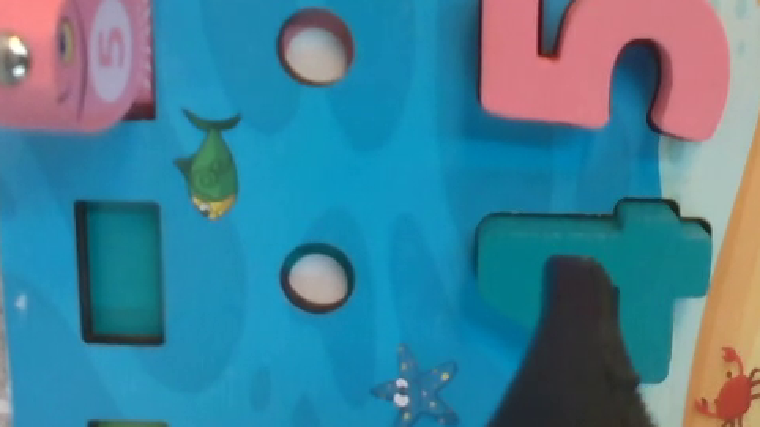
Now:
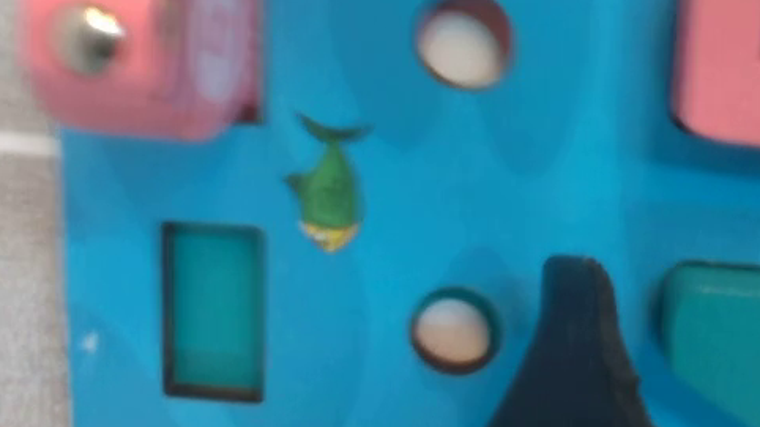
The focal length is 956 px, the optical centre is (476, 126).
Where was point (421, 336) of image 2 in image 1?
[292, 284]
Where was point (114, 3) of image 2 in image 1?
[26, 31]
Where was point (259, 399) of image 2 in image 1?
[161, 342]
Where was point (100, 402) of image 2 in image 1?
[31, 351]
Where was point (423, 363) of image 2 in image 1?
[294, 306]
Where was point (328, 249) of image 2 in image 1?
[211, 217]
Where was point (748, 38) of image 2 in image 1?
[526, 41]
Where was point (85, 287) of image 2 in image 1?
[16, 257]
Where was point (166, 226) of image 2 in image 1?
[79, 204]
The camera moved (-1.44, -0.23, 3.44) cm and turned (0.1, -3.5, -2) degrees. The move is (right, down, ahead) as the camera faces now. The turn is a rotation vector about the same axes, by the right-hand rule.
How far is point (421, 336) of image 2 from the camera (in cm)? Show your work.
Match in image 1: (292, 284)
Lens distortion: small
Corrected for the turn = (292, 284) rotated by (-0.1, 3.5, 2) degrees = (347, 279)
Shift in x = 347 - 421 = -74 px
Pixels from centre = 347 - 476 = -129 px
Depth = (focal length * move right - pixels from centre * move ahead) / shift = (956 * (-1.44) - (-129) * 3.44) / (-74) = (-1376.64 - (-443.76)) / (-74) = -932.88 / (-74) = 12.6 cm
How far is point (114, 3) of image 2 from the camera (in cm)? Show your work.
Match in image 1: (26, 31)
Lens distortion: small
Corrected for the turn = (26, 31) rotated by (-0.1, 3.5, 2) degrees = (99, 21)
Shift in y = 21 - 3 = 18 px
Pixels from centre = 21 - 126 = -105 px
Depth = (focal length * move down - pixels from centre * move ahead) / shift = (956 * (-0.23) - (-105) * 3.44) / 18 = (-219.88 - (-361.2)) / 18 = 141.32 / 18 = 7.9 cm
